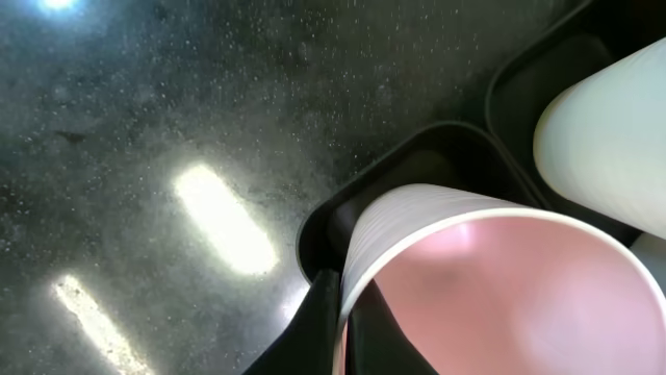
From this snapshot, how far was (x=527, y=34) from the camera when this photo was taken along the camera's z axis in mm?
181

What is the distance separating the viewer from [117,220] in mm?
188

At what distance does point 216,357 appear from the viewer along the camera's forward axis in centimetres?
19.3

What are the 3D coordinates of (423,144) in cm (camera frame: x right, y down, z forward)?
(5.0, -2.3, 17.6)

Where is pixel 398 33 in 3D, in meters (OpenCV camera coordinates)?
(0.038, -0.083, 0.180)

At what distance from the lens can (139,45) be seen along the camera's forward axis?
0.182m

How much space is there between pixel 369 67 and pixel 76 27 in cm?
16.1

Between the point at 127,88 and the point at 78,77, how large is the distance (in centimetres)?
2.7

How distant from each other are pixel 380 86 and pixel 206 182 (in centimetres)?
10.9

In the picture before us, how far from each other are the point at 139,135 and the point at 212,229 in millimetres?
65

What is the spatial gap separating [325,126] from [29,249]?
181mm

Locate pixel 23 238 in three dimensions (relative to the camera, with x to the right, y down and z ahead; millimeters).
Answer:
(-172, 28, 189)

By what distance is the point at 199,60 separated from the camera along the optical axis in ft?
0.595

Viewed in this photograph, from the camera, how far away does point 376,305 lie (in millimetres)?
80

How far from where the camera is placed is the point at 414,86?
18.3 centimetres

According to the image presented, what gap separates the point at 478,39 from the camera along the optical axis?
0.181 metres

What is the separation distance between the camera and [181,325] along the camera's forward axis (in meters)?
0.192

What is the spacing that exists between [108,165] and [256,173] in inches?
3.25
